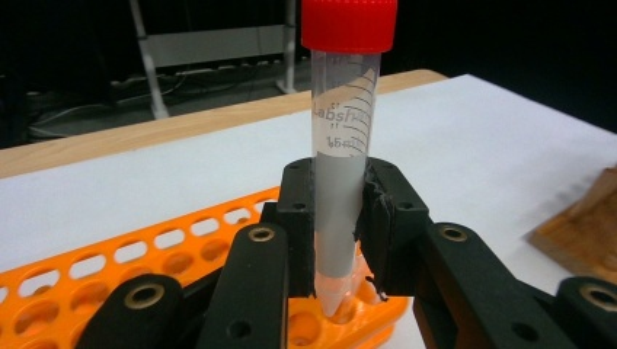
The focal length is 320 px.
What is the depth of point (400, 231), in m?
0.068
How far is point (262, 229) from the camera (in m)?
0.069
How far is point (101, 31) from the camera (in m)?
1.705
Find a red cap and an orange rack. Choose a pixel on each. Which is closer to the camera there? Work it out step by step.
Red cap: at (348, 25), depth ≈ 6.0 cm
Orange rack: at (54, 291), depth ≈ 16.7 cm
Depths: 6.0 < 16.7
Closer: red cap
